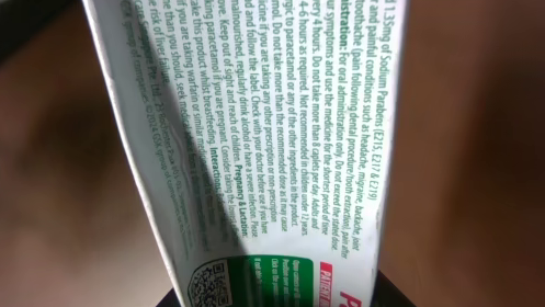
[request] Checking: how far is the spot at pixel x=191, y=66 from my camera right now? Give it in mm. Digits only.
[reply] 61
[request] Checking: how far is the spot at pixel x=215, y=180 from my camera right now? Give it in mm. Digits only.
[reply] 67
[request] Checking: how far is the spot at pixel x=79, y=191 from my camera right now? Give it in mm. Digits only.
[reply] 304
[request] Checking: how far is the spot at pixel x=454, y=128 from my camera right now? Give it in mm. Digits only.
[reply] 242
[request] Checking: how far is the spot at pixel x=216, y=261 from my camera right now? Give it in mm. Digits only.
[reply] 71
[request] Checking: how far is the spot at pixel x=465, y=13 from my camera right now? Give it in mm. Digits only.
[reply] 260
